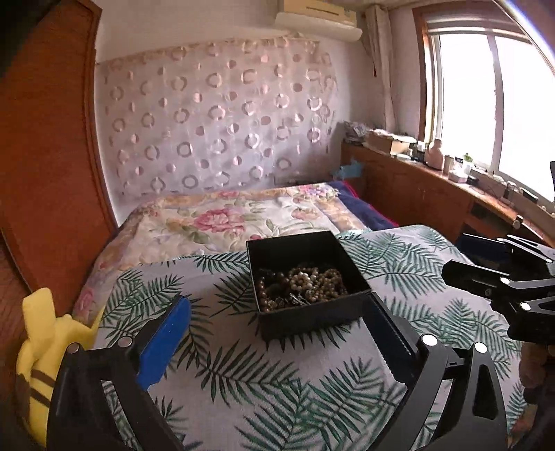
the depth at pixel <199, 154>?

That's 1.79 meters.

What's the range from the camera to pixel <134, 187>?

Maybe 1.73 meters.

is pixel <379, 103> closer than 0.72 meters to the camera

no

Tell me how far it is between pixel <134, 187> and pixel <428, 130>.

Approximately 2.86 meters.

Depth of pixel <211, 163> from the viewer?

About 1.87 meters.

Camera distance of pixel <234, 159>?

Pixel <234, 159> sits about 1.91 meters away.

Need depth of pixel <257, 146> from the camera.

Looks like 1.91 meters.

